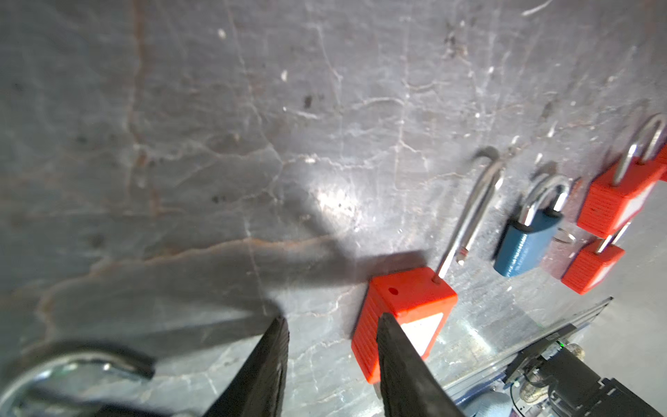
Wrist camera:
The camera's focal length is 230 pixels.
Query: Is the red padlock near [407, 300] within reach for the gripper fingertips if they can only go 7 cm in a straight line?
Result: yes
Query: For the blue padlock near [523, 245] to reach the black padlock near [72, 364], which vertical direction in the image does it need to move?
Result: down
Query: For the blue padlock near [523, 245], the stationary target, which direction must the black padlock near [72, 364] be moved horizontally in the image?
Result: right
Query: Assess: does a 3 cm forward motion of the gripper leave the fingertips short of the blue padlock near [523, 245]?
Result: yes
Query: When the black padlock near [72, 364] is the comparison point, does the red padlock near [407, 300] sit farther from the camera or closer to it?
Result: farther
